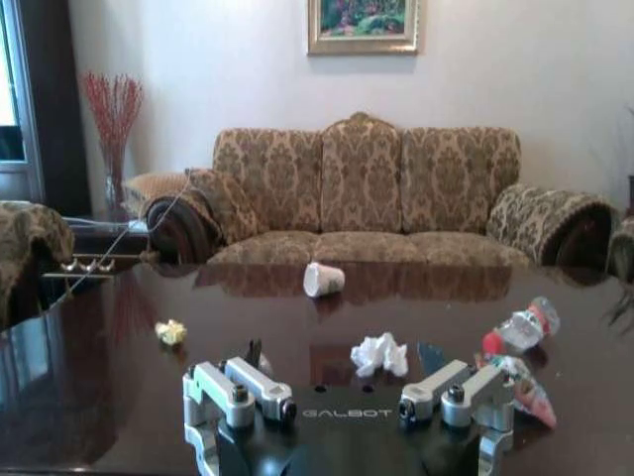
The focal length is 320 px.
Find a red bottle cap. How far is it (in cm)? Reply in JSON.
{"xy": [491, 341], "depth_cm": 57.8}
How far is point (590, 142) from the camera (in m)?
2.224
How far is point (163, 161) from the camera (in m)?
2.452
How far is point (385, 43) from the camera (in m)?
2.239
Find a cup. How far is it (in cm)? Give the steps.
Pixel: (322, 280)
Opposite edges: (304, 280), (344, 280)
Size in the image = 344 − 304 = 40 px
Actual size ≈ 10.8 cm
Distance from the camera = focal length × actual size / size in the image = 320 × 10.8 / 40 = 86.4 cm
